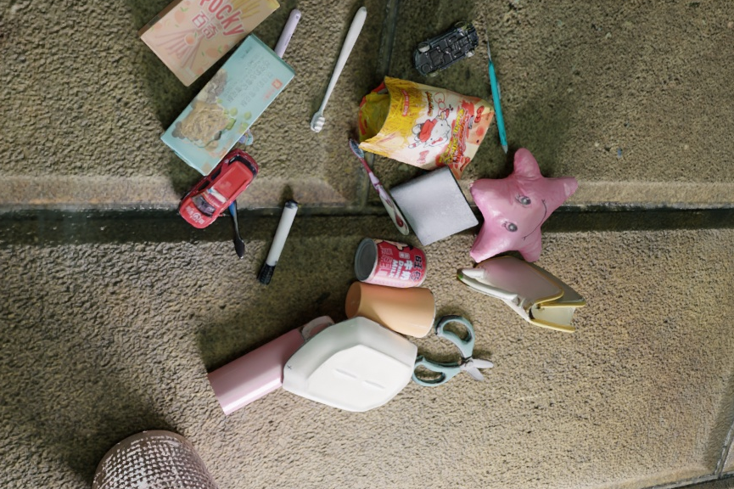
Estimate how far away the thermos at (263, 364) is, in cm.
113.8
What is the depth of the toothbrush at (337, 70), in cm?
105.1
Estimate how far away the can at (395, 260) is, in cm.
116.6
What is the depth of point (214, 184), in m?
0.996
